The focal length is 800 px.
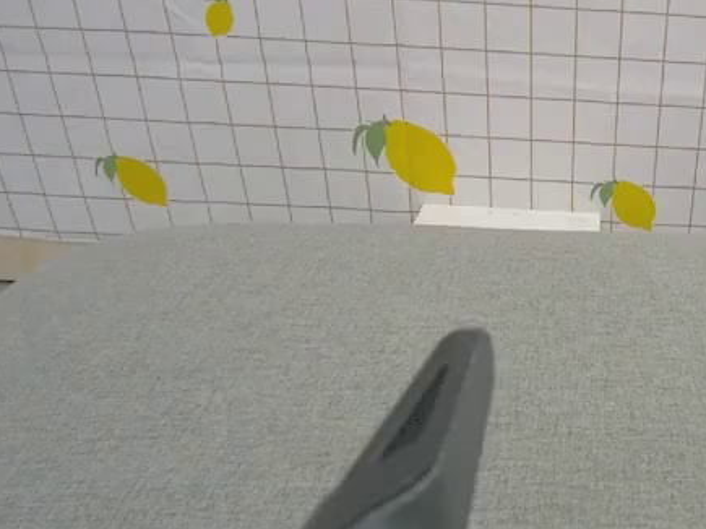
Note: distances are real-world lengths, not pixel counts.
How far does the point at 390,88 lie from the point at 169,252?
51.5 cm

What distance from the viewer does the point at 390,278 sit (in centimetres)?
40.8

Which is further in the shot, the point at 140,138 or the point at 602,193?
the point at 140,138

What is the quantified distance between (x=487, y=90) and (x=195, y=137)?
0.353 m

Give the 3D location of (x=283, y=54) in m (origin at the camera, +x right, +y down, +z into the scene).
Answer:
(-0.072, -0.234, 0.955)

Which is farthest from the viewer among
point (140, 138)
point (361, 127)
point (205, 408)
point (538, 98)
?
point (140, 138)

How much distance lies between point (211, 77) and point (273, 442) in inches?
29.45

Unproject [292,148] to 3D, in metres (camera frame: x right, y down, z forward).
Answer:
(-0.066, -0.138, 1.010)

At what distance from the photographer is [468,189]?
971mm

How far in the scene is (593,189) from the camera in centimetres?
92.3

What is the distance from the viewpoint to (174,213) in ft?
3.595

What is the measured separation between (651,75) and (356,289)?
587 mm

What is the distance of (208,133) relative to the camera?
1032 mm

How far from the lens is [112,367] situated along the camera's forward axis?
0.375 m

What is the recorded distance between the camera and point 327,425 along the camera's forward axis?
12.20 inches

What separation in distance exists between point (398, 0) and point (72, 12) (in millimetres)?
360

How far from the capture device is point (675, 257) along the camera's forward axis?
39.8cm

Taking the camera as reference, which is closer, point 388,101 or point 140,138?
point 388,101

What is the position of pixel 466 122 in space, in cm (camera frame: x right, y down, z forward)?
(12.7, -16.7, 93.0)

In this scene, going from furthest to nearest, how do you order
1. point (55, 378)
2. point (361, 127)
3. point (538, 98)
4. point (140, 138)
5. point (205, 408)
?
1. point (140, 138)
2. point (361, 127)
3. point (538, 98)
4. point (55, 378)
5. point (205, 408)

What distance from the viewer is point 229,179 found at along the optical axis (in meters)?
1.054

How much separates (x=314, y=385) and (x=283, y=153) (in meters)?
0.708
